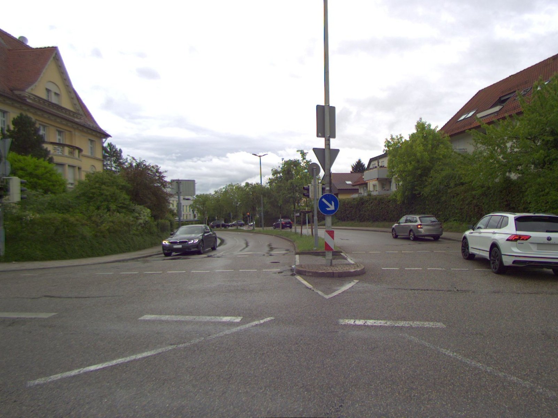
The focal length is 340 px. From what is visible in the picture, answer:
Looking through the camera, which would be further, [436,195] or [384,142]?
[384,142]

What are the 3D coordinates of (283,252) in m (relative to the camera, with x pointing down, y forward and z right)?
(1.61, 13.35, 0.20)

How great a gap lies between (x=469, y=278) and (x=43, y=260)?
1398 centimetres

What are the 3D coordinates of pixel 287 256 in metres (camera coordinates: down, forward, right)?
(1.59, 11.84, 0.33)

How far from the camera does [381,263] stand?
10.00 meters

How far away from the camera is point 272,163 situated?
34.5 metres

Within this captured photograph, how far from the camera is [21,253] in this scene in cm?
1348

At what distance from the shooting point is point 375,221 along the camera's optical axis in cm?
3567

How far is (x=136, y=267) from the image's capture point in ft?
33.8

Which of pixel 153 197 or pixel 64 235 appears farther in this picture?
pixel 153 197

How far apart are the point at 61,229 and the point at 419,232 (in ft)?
57.3

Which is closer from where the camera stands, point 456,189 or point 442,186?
point 456,189

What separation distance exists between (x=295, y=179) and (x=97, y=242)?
11404 mm

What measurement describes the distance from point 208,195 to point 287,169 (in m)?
40.8

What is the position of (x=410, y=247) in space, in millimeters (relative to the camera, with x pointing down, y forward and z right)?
(1565, 14040, 5512)

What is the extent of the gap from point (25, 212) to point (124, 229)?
5.93 meters

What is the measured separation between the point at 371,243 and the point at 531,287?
816 cm

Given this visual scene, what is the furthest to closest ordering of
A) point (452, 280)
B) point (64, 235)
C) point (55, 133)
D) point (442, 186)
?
point (55, 133) → point (442, 186) → point (64, 235) → point (452, 280)

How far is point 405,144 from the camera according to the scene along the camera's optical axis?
2921 cm

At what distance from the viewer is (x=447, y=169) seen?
25216 mm

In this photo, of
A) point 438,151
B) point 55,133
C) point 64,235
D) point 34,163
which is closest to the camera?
point 64,235

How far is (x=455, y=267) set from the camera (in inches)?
369

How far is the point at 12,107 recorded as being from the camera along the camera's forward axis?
2635 cm
